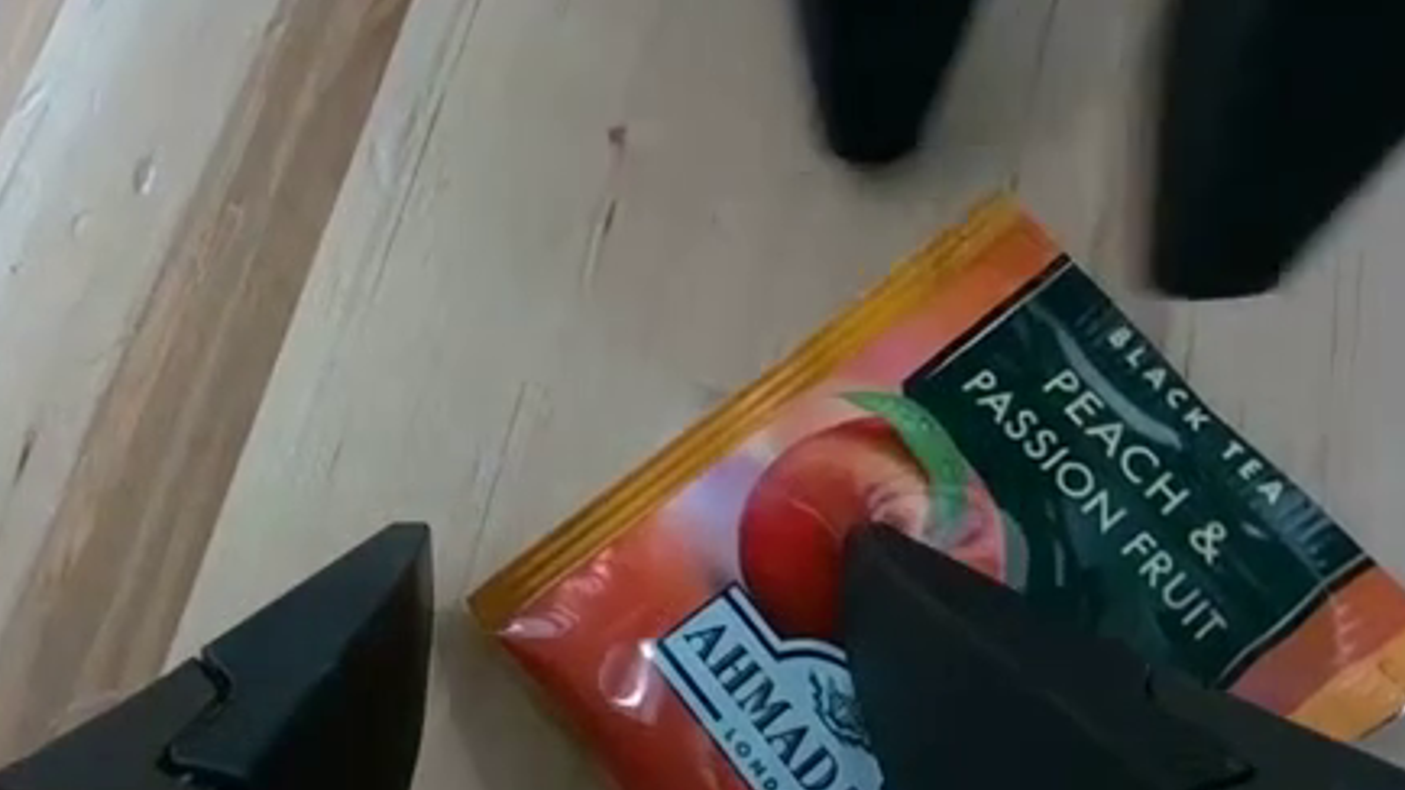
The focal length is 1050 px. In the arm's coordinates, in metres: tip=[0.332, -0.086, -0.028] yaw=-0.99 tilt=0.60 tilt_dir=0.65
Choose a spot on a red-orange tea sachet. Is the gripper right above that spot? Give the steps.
Red-orange tea sachet: at (1040, 509)
Spot straight below the gripper: (658, 584)
Gap right in the image: about 0.037 m
Gap up in the image: about 0.006 m
Image right, in the arm's axes = (cos(yaw), sin(yaw)) = (cos(-0.99), sin(-0.99)) = (0.549, -0.836)
Image up, in the arm's axes = (-sin(yaw), cos(yaw)) = (0.836, 0.549)
Move = gap right * image right + gap up * image up = 0.037 * (0.549, -0.836) + 0.006 * (0.836, 0.549) = (0.025, -0.028) m
Target = tip + move = (0.332, -0.086) + (0.025, -0.028) = (0.357, -0.114) m
Distance to move = sqrt(0.025^2 + (-0.028)^2) = 0.038 m
Lined up (within 0.02 m)? 0.038 >= 0.02, so no
